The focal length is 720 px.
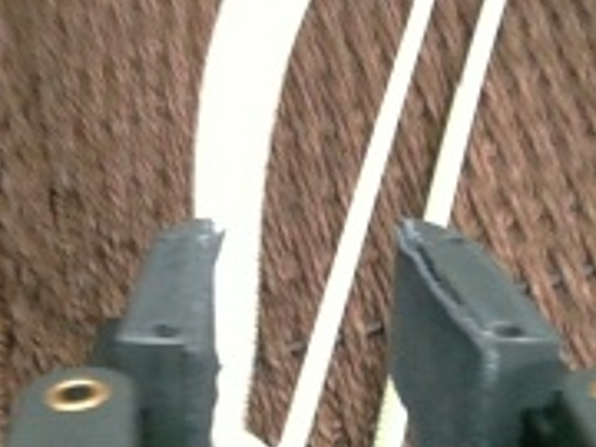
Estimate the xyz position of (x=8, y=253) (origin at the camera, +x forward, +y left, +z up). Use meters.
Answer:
(0.176, 0.073, -0.008)

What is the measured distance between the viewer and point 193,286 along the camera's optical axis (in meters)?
0.086

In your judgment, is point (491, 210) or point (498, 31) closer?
point (491, 210)

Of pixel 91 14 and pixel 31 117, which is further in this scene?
pixel 91 14

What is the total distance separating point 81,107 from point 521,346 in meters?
0.223

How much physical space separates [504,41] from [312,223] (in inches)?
4.23

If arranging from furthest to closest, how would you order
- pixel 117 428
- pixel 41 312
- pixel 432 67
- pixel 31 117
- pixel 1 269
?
pixel 432 67 → pixel 31 117 → pixel 41 312 → pixel 1 269 → pixel 117 428

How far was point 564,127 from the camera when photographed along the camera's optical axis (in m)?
0.265

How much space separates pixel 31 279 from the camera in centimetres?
19.4

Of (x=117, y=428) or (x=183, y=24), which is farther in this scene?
(x=183, y=24)

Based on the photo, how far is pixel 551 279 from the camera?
0.238 m

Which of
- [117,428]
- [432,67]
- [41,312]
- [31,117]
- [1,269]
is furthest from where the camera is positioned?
[432,67]

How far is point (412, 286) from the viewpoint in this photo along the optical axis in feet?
0.313

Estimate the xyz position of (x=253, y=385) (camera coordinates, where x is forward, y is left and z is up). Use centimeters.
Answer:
(22.2, 1.4, -5.0)

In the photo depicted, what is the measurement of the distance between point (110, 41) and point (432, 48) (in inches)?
4.90

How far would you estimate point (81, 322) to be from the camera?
0.226 m

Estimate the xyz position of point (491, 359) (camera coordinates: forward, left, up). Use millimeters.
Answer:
(75, -20, -14)

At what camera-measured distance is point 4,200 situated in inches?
7.20

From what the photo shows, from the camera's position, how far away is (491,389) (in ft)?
0.248

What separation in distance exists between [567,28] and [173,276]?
244 mm

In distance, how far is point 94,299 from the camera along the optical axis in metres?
0.230

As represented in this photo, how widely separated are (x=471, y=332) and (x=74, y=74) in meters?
0.230

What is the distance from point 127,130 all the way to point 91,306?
0.225ft
